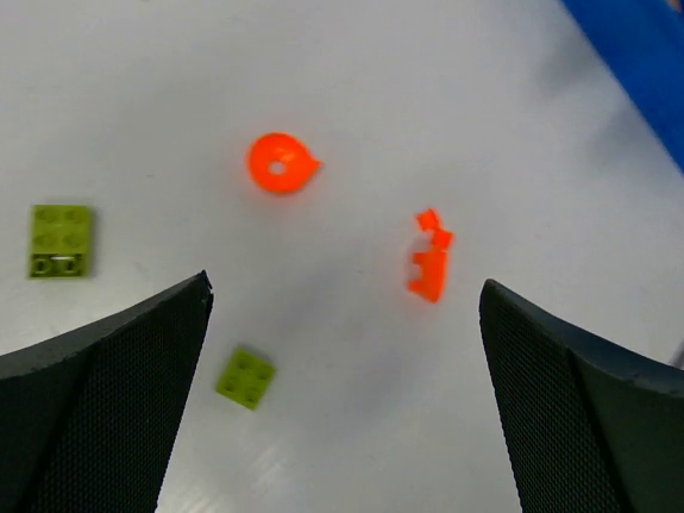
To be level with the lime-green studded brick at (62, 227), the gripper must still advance 104 millimeters.
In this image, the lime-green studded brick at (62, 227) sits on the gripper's left.
